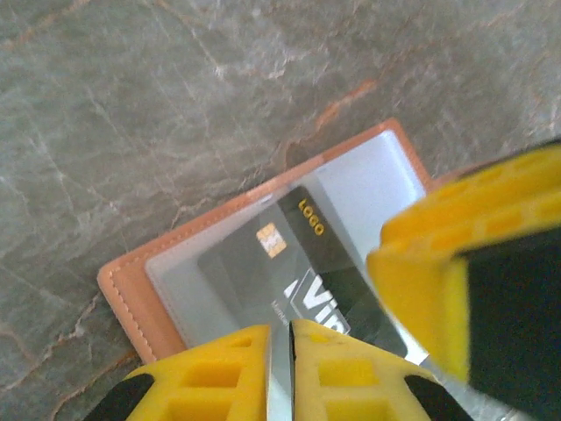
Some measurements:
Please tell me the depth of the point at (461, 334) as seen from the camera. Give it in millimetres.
Close to 78 mm.

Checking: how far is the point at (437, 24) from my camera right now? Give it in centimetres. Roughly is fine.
Roughly 23 cm from the viewpoint.

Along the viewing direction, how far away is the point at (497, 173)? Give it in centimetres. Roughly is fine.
Somewhere near 11 cm.

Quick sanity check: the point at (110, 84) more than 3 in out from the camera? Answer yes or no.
yes

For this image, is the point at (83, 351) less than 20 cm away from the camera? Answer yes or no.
yes

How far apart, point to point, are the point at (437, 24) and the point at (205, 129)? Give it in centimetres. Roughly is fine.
19 cm or so.

